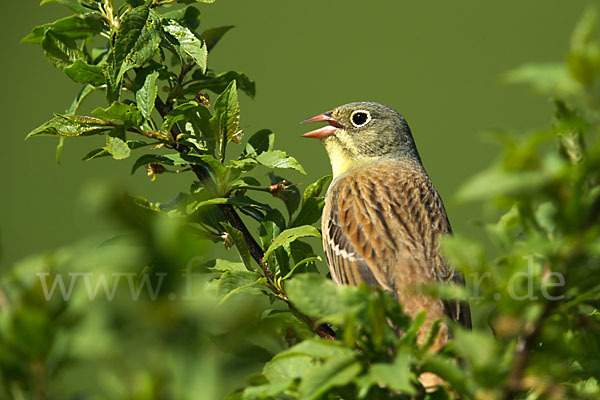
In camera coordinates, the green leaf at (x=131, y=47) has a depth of 0.295 metres.
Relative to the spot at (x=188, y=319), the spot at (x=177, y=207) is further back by 0.122 metres.
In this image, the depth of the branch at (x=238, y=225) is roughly 0.316 metres.
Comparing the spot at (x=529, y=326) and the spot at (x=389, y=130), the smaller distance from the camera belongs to the spot at (x=529, y=326).
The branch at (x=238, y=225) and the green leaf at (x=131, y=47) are 0.063 metres apart.
